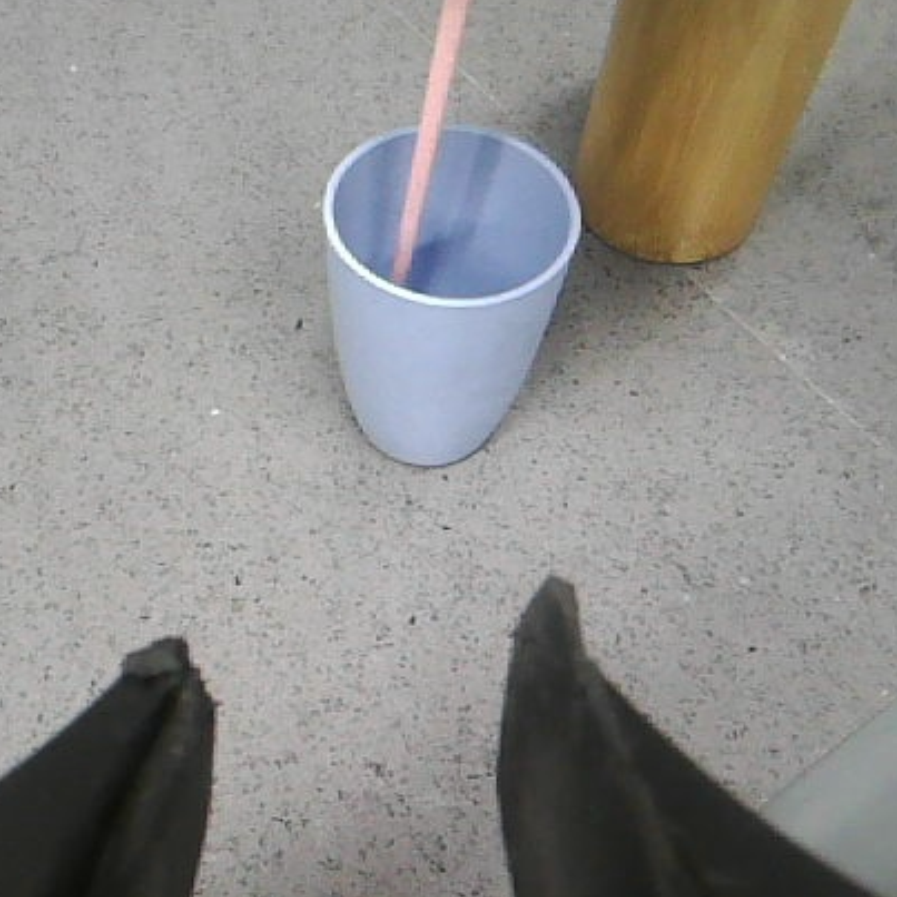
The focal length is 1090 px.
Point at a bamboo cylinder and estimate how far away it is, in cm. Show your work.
Location: (711, 74)
Edges: (596, 83), (790, 134)
Size in pixels = √((790 - 596)² + (134 - 83)²) = 201 px
Physical size ≈ 7.7 cm
Distance from the camera = focal length × physical size / size in pixels = 1090 × 7.7 / 201 = 41.8 cm
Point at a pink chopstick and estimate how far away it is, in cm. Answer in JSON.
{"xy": [417, 199], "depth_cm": 35.8}
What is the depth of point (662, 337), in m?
0.45
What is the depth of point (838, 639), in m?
0.38
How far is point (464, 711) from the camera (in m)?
0.36
